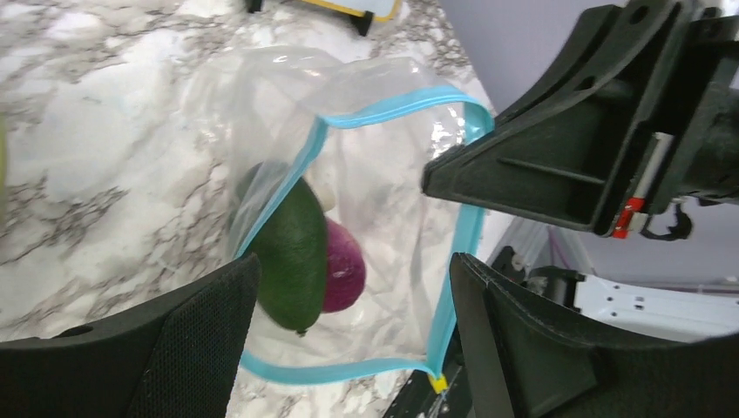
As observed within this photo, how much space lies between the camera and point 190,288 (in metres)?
0.103

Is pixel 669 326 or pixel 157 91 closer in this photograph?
pixel 157 91

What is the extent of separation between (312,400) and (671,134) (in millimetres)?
398

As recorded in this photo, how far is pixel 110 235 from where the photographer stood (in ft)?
1.054

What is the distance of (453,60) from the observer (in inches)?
24.83

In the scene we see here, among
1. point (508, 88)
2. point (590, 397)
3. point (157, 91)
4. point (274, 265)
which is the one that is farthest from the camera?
point (508, 88)

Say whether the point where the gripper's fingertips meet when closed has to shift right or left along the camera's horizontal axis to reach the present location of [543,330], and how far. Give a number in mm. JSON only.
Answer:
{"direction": "right", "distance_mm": 40}

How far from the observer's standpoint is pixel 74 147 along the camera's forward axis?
314mm

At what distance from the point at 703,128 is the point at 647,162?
0.023m

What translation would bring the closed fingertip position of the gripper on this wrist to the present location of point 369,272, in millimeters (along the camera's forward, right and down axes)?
(328, 2, 55)

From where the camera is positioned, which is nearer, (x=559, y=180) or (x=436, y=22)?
(x=559, y=180)

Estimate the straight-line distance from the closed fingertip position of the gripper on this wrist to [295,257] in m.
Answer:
0.072

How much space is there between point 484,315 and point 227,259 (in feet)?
1.050

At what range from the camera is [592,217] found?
0.172 m

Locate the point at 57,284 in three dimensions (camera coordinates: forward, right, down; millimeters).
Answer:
(298, -251, 56)

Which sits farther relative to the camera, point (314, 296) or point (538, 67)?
point (538, 67)

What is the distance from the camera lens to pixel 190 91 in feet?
1.230

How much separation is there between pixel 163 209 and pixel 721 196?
40.4 centimetres

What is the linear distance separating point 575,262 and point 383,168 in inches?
20.38

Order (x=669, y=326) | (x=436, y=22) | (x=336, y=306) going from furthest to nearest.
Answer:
(x=436, y=22) > (x=669, y=326) > (x=336, y=306)

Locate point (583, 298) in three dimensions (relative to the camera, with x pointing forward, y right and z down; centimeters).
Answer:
(46.6, 26.1, 10.5)

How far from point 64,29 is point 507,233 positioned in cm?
63.5

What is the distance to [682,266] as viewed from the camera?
0.706 meters

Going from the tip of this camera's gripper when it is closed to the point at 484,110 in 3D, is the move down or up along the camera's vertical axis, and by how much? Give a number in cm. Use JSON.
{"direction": "up", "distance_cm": 6.5}

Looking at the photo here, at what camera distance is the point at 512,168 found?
6.87 inches

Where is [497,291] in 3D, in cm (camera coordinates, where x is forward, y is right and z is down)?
(10.0, 3.3, 2.1)

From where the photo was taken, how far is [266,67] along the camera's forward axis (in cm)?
42.7
